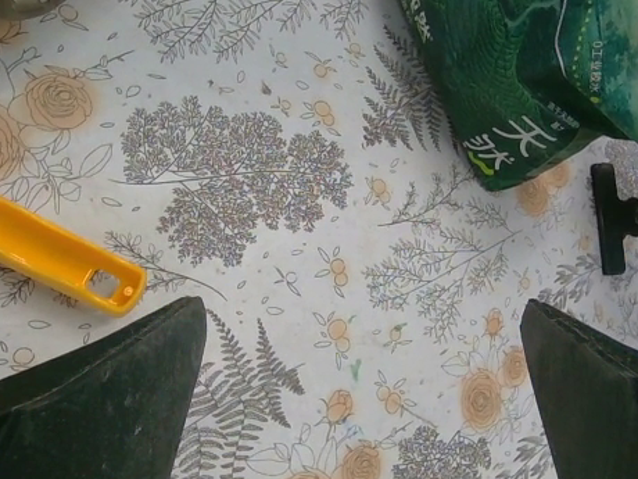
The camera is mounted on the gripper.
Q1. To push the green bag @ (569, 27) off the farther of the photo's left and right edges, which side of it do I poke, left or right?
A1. right

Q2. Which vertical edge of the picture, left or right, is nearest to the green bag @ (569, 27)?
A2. right

